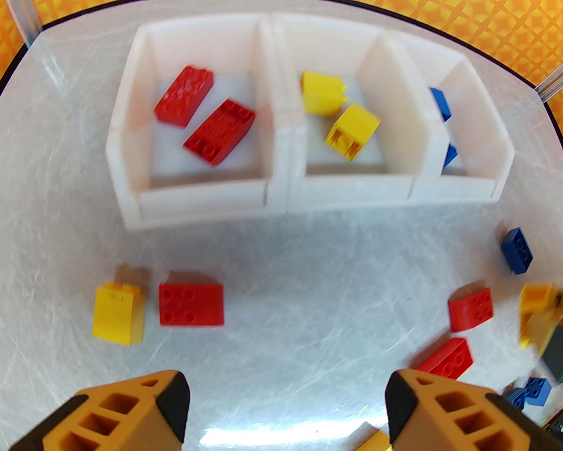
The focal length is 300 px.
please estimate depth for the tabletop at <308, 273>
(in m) 0.238 m
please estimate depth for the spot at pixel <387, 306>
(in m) 0.241 m
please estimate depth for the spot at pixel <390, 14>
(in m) 0.380 m
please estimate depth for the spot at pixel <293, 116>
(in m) 0.180 m
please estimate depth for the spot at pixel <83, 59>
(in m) 0.261 m
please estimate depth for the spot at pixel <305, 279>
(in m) 0.236 m
